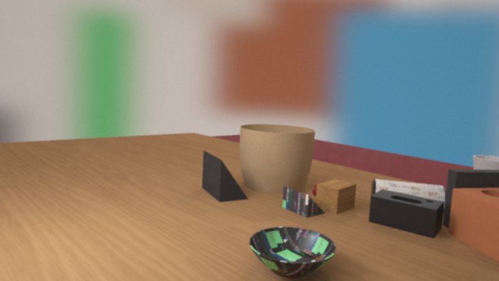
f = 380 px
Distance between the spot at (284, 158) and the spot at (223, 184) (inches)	5.3 in
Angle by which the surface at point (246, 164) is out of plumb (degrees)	8 degrees
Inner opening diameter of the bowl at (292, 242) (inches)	4.1 in
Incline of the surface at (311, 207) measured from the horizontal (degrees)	90 degrees
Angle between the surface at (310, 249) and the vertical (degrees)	44 degrees
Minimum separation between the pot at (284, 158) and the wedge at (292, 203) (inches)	2.5 in
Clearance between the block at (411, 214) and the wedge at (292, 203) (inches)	3.0 in
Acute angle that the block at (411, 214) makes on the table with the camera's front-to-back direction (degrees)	52 degrees
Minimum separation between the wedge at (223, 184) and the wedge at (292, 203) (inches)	3.0 in
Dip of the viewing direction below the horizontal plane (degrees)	8 degrees
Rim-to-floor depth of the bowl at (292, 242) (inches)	0.9 in
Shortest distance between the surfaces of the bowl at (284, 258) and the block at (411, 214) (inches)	7.0 in
